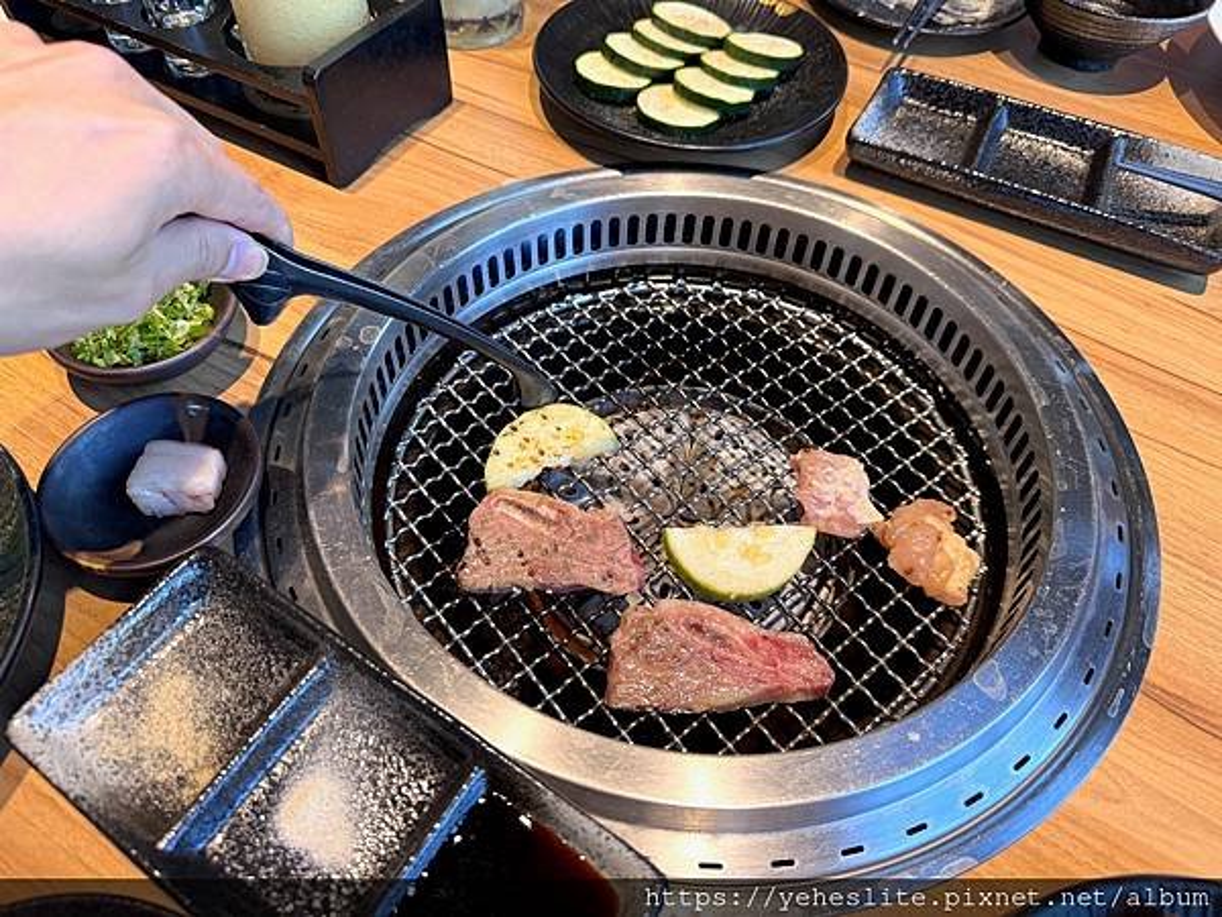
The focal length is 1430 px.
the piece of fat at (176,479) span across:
1.6 in
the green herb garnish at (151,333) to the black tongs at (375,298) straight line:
4.0 in
